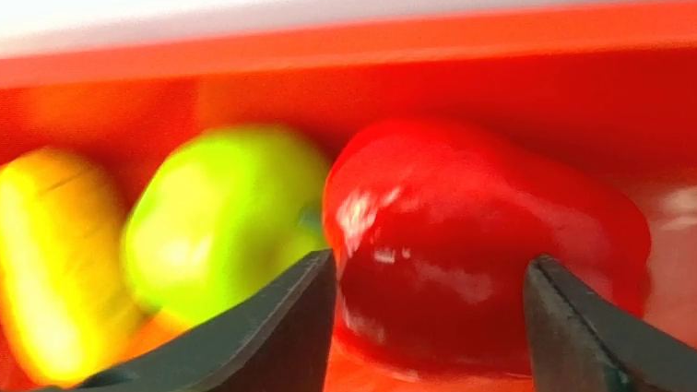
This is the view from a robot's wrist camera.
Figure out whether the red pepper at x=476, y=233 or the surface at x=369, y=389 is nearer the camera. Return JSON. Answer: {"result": "red pepper at x=476, y=233"}
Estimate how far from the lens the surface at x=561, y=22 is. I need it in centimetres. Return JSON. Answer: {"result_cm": 13.6}
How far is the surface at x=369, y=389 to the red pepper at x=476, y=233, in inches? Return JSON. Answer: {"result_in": 3.8}
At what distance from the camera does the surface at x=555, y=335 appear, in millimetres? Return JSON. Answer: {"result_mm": 106}
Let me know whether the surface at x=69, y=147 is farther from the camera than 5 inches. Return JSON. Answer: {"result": true}
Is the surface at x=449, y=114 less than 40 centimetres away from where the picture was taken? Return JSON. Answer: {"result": true}
